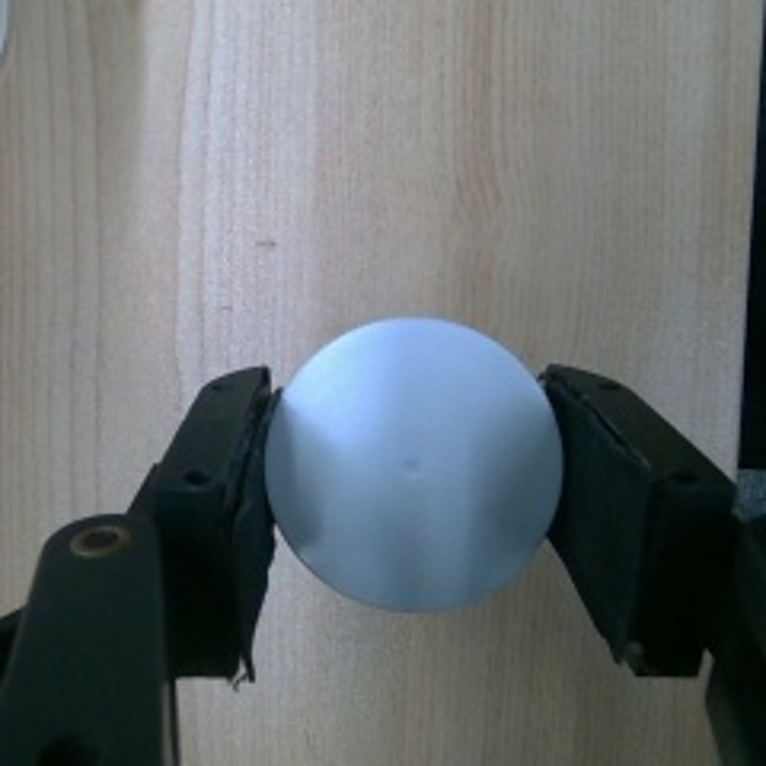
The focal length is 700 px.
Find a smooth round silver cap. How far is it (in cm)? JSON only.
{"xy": [413, 448], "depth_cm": 7.8}
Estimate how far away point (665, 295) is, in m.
0.141
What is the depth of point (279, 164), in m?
0.145
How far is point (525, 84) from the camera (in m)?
0.140
